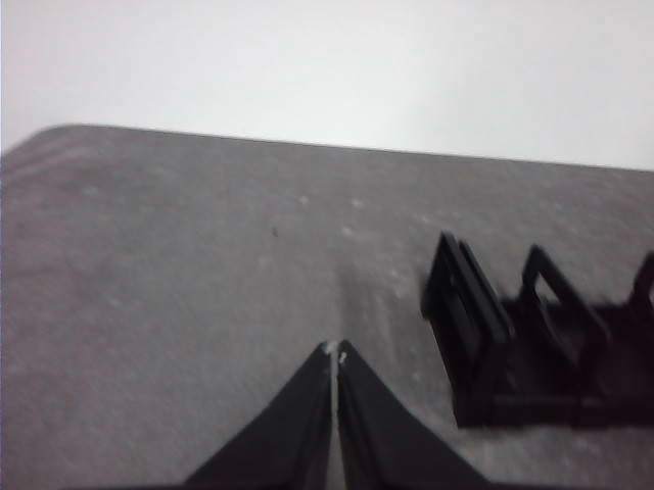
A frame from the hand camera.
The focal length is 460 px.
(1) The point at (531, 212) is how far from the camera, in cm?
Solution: It's about 58.8 centimeters away.
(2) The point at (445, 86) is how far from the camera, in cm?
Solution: It's about 69.0 centimeters away.
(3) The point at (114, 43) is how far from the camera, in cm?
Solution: It's about 65.0 centimeters away.
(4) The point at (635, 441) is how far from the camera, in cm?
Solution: It's about 30.1 centimeters away.
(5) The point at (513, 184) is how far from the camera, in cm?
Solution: It's about 66.2 centimeters away.
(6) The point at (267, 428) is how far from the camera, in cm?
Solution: It's about 8.1 centimeters away.
